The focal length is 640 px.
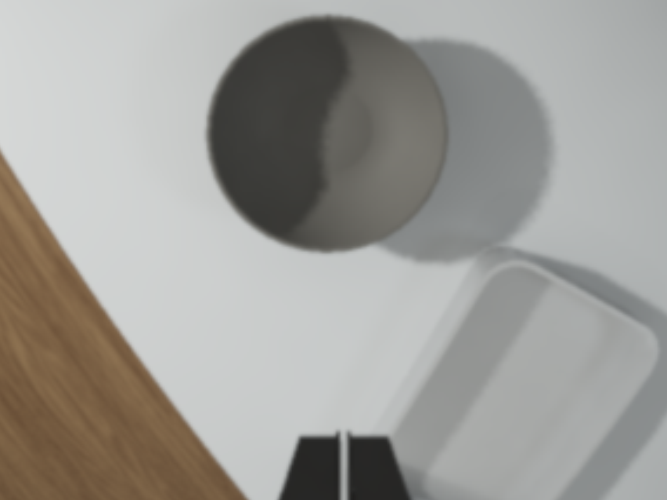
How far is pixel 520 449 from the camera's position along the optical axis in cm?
50.8

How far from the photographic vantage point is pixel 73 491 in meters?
1.649

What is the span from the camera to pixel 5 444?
1.608 meters

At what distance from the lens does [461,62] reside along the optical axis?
1.389ft

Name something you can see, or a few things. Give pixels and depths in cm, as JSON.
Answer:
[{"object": "bowl", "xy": [327, 134], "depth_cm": 43.5}, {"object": "tray", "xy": [513, 395], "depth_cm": 49.3}]

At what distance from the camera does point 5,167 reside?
138.6 centimetres

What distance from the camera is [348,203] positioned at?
0.438 m

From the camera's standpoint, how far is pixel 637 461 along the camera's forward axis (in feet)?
1.696

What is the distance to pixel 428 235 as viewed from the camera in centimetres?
45.9
